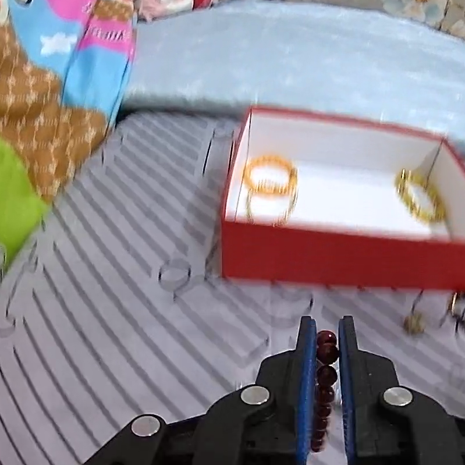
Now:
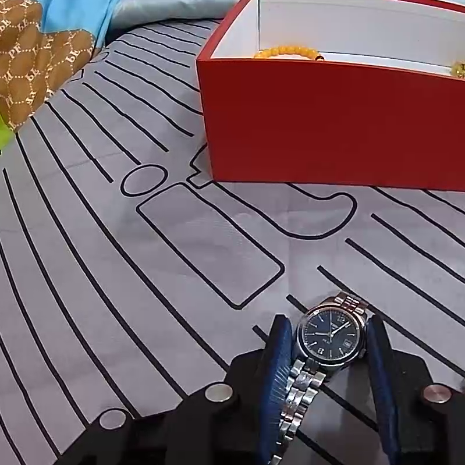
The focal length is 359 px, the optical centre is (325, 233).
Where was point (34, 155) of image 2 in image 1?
[79, 236]
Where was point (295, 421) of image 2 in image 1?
hidden
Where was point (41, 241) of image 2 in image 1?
[103, 309]
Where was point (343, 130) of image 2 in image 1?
[307, 256]
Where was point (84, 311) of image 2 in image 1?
[146, 360]
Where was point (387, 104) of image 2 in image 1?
[335, 244]
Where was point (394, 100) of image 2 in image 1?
[339, 242]
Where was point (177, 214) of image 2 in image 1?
[202, 300]
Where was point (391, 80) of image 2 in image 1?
[338, 232]
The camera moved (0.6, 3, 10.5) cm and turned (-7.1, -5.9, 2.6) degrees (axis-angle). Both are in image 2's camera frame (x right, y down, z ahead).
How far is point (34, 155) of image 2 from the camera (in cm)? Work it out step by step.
Same point in image 1: (79, 236)
Lens distortion: too large to triangulate
Estimated depth ≈ 17.7 cm
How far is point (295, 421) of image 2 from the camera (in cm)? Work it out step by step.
Same point in image 1: hidden, so can't triangulate
Estimated depth ≈ 10.7 cm
